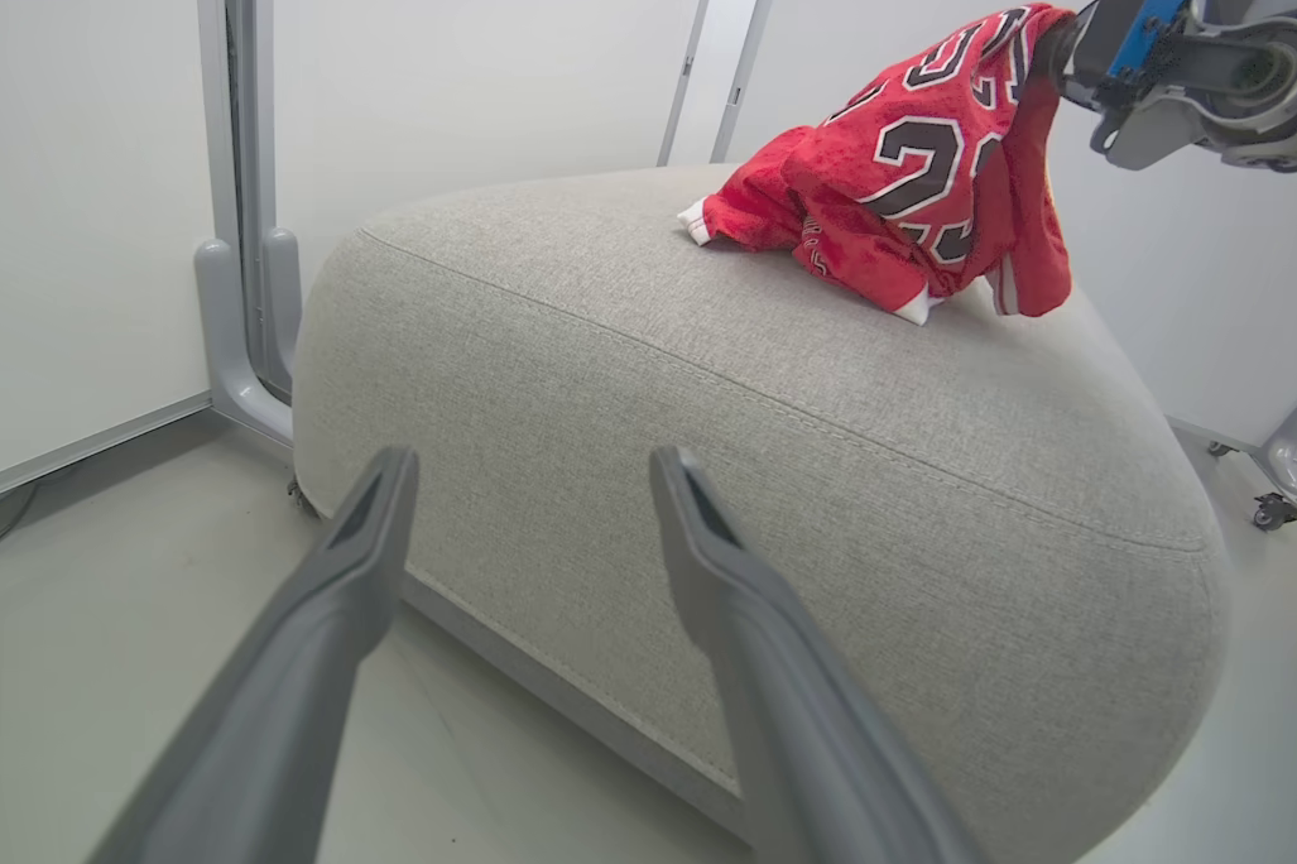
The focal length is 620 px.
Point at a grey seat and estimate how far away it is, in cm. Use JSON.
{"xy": [945, 461], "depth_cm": 26.2}
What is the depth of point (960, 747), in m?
0.261
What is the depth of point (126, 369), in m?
0.574
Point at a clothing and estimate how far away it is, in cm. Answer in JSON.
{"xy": [894, 190], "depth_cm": 30.1}
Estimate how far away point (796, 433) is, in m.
0.280
